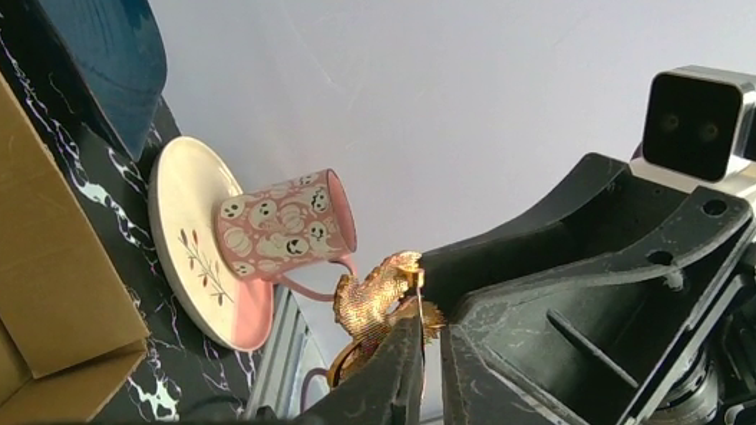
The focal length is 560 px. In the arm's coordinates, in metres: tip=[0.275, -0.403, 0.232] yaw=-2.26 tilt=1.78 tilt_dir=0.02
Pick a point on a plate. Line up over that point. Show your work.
Plate: pixel (190, 180)
Spot straight below the gripper: (431, 333)
Error right in the picture ≈ -0.112 m
Error up in the picture ≈ 0.372 m
Picture right, in the arm's axes = (cos(yaw), sin(yaw)) = (cos(-2.26), sin(-2.26)) = (-0.636, -0.772)
Picture up, in the arm's axes = (-sin(yaw), cos(yaw)) = (0.772, -0.636)
Move = error right · picture right + error up · picture up = -0.112 · (-0.636, -0.772) + 0.372 · (0.772, -0.636) = (0.358, -0.150) m
New position = tip + move = (0.275, -0.403) + (0.358, -0.150) = (0.633, -0.553) m
Distance to move = √(0.358² + (-0.150)²) = 0.388 m
Lined up before moving (within 0.02 m)? 0.388 ≥ 0.02, so no
